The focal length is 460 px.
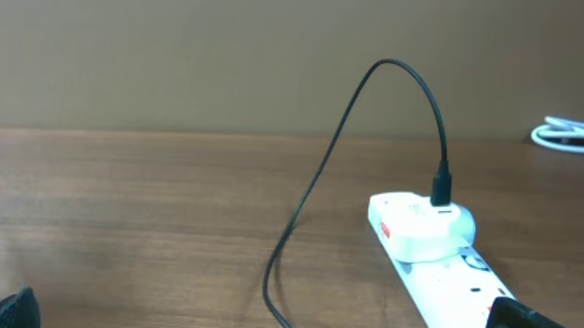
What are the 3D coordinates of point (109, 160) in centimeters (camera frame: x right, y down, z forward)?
(-22.8, -0.4, 56.4)

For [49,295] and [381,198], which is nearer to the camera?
[49,295]

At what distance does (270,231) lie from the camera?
0.441m

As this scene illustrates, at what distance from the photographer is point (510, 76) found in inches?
24.50

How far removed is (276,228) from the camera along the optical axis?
1.464ft

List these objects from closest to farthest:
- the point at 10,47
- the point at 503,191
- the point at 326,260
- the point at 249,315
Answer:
the point at 249,315, the point at 326,260, the point at 503,191, the point at 10,47

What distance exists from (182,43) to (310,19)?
17.1 centimetres

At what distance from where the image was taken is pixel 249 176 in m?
0.539

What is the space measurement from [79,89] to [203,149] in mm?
204

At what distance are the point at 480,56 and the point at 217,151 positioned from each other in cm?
36.1

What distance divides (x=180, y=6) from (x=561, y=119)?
532mm

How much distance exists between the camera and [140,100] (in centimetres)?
63.7

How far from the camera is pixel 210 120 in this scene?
0.650m

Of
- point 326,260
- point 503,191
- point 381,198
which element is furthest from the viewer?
point 503,191

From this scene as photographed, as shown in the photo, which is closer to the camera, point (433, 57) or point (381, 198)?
point (381, 198)

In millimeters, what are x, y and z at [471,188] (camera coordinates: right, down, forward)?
(199, 27, 529)

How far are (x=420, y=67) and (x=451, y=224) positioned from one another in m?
0.311

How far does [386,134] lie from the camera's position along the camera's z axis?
0.658 metres

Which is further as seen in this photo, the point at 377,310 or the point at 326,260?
the point at 326,260

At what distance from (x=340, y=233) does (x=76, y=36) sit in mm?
436

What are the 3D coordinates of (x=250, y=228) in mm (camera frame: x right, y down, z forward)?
(-40, 62, 445)

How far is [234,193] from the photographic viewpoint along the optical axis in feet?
1.645

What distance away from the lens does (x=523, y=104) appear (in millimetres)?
641
